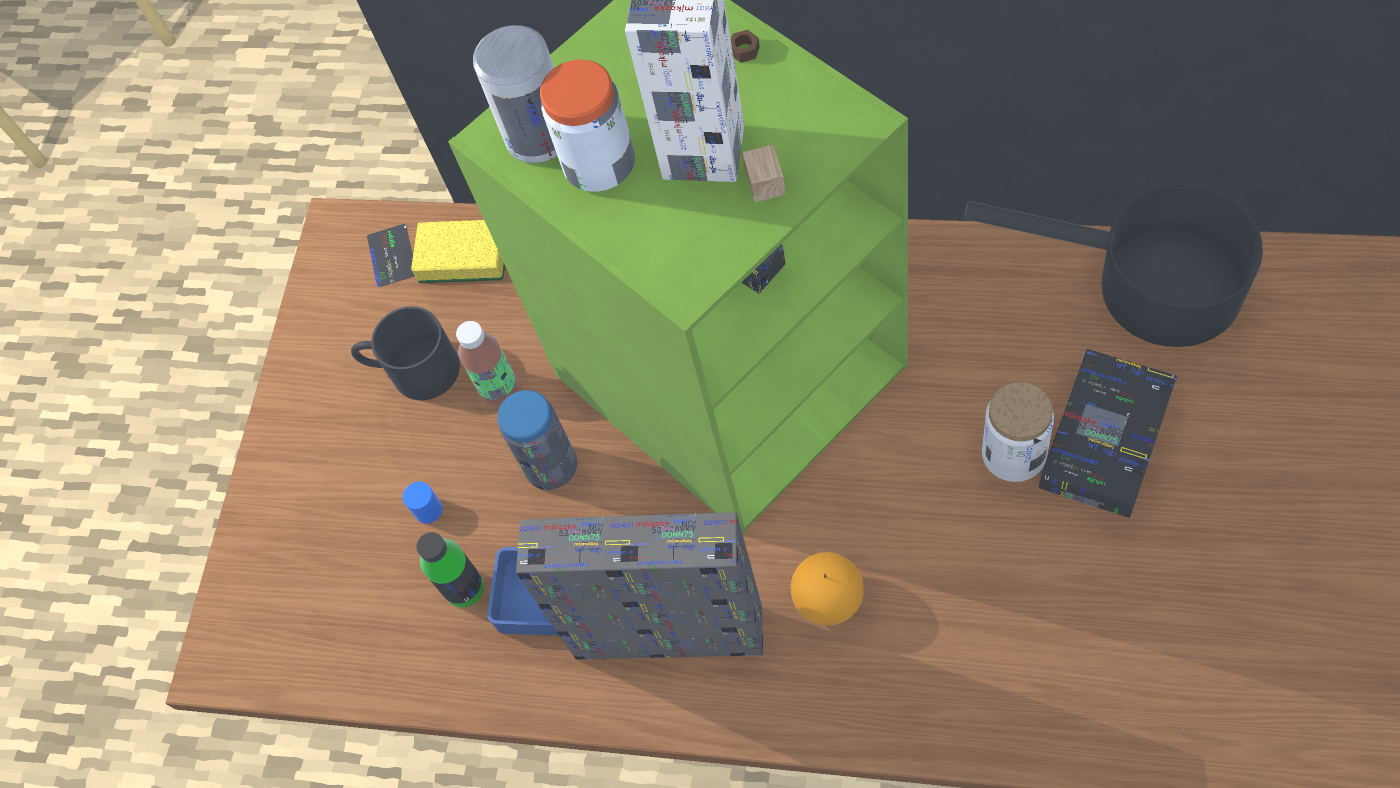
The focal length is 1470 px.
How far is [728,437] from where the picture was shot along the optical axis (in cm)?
156.6

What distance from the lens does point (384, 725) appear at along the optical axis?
64.73 inches

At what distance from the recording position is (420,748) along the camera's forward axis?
2.412 metres

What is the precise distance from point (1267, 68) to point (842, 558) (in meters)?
0.976

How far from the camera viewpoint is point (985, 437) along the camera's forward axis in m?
1.637

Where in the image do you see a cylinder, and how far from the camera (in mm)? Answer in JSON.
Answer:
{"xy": [422, 502], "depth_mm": 1710}

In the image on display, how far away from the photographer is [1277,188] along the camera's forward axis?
2.251 metres

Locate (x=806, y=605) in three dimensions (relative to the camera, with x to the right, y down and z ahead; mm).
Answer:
(115, 228, 1582)

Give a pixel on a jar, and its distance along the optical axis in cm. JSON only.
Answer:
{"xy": [1017, 431], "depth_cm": 157.4}

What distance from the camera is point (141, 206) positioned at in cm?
300.2

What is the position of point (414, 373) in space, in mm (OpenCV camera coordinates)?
(-343, -25, 1764)

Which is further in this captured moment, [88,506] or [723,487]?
[88,506]

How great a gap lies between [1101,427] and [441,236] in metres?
0.856

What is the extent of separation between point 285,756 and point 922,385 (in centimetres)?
132.4

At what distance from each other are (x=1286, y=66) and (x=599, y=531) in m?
1.225

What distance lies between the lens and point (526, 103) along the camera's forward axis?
1.288 meters

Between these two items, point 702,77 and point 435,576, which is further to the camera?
point 435,576

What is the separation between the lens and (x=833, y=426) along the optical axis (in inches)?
68.11

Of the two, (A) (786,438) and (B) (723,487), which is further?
(A) (786,438)
